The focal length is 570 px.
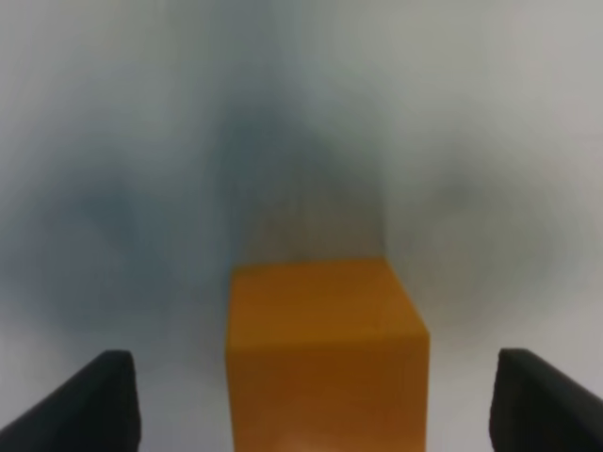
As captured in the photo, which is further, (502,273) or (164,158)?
(502,273)

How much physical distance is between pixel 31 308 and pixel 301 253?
67 mm

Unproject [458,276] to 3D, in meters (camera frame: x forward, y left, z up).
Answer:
(0.150, -0.040, -0.012)

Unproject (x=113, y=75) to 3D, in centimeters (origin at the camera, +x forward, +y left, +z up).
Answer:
(12.3, 4.1, 3.3)

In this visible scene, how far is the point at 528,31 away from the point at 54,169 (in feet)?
0.36

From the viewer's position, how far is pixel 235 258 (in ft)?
0.46

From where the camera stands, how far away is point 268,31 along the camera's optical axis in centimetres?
12.3

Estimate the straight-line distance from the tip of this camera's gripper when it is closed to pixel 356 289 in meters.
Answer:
0.02

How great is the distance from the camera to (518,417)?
0.11 metres

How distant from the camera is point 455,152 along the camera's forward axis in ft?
0.45

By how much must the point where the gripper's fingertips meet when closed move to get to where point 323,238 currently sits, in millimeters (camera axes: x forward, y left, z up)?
(18, -1, 28)

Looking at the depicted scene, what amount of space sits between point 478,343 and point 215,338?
7.2 cm

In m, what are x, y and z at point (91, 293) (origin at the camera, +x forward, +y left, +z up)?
(0.140, 0.052, -0.015)

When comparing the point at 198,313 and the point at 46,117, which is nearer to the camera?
the point at 46,117

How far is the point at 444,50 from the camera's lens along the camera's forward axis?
0.421ft

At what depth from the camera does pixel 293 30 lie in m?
0.12

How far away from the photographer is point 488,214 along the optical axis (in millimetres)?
144

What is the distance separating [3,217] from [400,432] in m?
0.10

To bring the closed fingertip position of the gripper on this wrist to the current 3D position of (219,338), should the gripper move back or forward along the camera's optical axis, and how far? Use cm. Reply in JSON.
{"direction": "forward", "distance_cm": 2.5}

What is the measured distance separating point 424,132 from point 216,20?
5.3 cm

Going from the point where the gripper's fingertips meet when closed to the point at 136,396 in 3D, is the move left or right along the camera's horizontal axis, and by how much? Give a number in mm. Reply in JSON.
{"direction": "left", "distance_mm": 38}

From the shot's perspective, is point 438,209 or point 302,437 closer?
point 302,437

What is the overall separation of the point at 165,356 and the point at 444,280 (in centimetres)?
7.5

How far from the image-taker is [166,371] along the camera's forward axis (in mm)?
151

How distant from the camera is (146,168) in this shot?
0.13 metres
